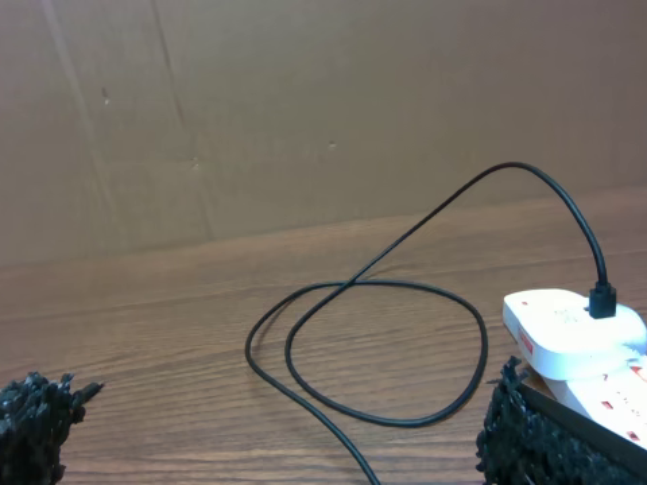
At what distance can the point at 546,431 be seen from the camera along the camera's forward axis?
0.261 feet

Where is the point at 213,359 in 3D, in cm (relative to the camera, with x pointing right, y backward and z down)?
(-10.3, -40.1, 10.9)

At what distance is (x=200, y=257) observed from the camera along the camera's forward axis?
60.1 cm

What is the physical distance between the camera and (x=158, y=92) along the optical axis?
56.4cm

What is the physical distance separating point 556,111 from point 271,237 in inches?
16.06

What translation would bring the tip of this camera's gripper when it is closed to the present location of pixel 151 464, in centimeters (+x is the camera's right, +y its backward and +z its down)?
(-11.4, -20.9, 12.5)

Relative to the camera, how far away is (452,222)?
0.59 m

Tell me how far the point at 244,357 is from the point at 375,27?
1.373 ft

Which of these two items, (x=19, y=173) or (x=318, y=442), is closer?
(x=318, y=442)

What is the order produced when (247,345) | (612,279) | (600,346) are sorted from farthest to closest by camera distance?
(612,279) → (247,345) → (600,346)

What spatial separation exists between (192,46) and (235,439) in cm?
46.8

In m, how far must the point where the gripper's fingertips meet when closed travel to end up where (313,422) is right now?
0.25

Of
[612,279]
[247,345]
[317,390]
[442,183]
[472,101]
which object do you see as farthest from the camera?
[442,183]

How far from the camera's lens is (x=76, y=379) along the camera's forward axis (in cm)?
39.7

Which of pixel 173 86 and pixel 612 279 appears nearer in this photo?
pixel 612 279

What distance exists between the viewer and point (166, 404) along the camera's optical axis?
35.5 centimetres

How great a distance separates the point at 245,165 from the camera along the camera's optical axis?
0.61m

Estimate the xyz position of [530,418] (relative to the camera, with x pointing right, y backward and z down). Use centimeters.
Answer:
(3.8, -8.4, 3.2)

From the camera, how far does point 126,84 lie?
559 millimetres

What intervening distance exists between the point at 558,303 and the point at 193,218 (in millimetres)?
480

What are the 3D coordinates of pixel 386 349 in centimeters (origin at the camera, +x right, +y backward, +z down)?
(5.3, -38.6, 9.3)

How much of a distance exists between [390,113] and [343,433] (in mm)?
414

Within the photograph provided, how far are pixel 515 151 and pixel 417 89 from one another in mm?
159

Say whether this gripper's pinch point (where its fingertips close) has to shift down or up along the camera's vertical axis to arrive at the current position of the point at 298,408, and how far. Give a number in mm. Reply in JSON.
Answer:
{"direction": "down", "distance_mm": 94}

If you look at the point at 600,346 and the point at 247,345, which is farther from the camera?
the point at 247,345

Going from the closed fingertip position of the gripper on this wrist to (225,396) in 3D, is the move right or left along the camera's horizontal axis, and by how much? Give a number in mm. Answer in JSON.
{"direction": "left", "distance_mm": 71}

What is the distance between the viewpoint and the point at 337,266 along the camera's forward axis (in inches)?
20.76
